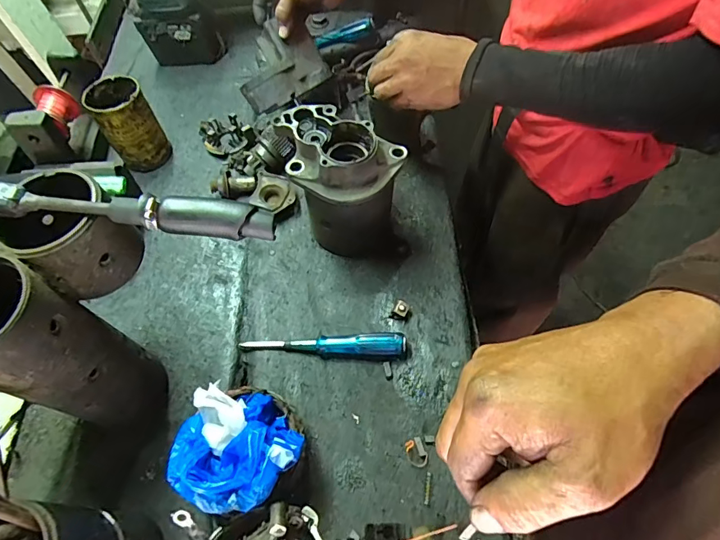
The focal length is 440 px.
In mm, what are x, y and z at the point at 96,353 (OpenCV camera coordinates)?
(-237, 75, 396)

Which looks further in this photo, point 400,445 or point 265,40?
point 265,40

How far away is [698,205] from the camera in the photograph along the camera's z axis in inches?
63.15

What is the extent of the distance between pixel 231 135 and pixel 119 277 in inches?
14.04

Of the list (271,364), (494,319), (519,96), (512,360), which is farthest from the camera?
(494,319)

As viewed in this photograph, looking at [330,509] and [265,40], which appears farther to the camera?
[265,40]

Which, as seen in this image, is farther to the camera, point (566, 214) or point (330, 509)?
point (566, 214)

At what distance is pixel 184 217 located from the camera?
0.334 m

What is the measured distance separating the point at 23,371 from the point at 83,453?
0.661 ft

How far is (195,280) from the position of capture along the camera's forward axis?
58.3 cm

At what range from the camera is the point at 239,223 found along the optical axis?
1.092 ft

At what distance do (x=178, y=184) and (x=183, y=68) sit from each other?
0.953ft

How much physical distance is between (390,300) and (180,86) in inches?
21.94

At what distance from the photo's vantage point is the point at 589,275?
1399 mm

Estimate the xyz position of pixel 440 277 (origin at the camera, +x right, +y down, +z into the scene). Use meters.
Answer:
(0.106, 0.009, 0.577)

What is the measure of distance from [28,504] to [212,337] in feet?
0.844

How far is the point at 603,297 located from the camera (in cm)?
139.7

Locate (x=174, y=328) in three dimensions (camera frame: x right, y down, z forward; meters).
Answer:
(-0.231, 0.073, 0.549)

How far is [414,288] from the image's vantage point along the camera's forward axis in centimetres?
57.4

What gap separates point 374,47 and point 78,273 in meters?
0.604

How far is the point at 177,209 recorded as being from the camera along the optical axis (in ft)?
1.091

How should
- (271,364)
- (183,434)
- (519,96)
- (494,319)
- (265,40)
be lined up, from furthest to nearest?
(494,319) > (265,40) > (271,364) > (519,96) > (183,434)

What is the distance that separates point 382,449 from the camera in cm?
48.2
